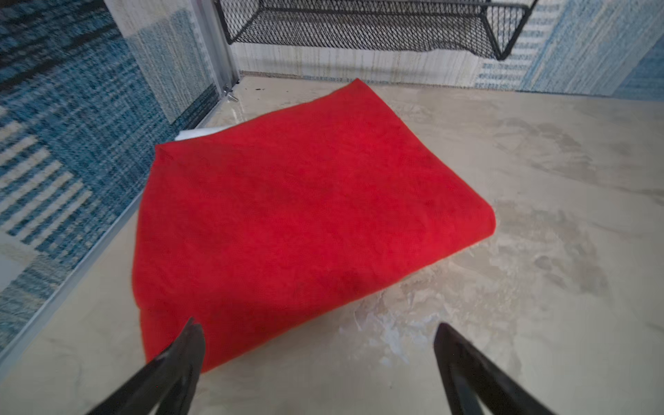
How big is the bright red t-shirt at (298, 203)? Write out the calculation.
Real size: about 23.5 cm
Opposite edges: (131, 282), (424, 145)
Size in pixels = sqrt((424 - 131)^2 + (282 - 145)^2) = 323 px
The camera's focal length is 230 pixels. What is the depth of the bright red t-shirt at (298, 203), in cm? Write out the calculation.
Distance from the camera = focal length * real size / size in pixels = 230 * 23.5 / 323 = 16.7 cm
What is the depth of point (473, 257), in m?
0.196
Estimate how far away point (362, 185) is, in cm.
18.5
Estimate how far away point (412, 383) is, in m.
0.147
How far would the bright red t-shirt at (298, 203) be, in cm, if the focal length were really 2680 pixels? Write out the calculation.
Distance from the camera = focal length * real size / size in pixels = 2680 * 23.5 / 323 = 195.0 cm
